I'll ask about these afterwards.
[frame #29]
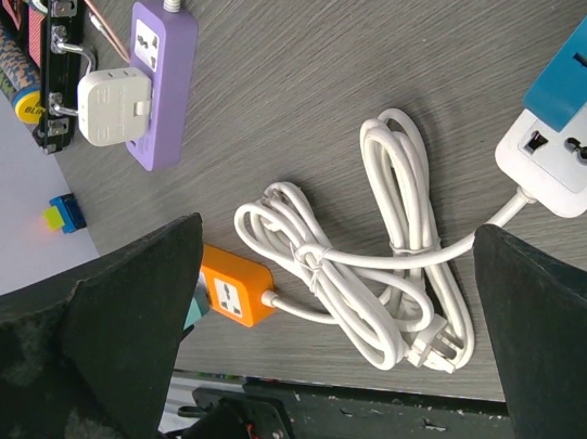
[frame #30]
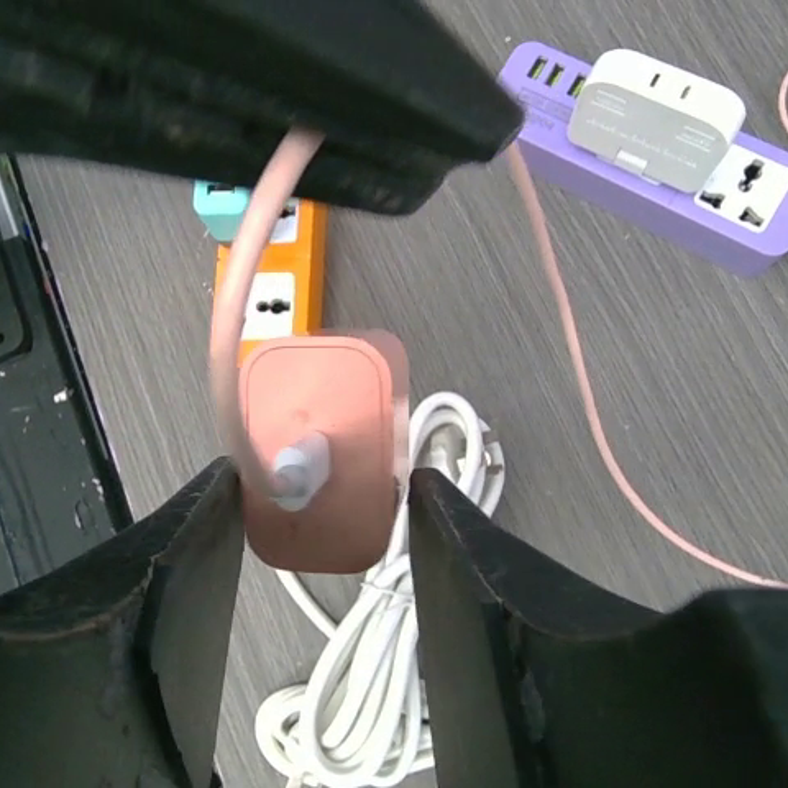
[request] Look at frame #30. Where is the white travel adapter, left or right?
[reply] right
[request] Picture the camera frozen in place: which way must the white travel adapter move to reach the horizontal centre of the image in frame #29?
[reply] right
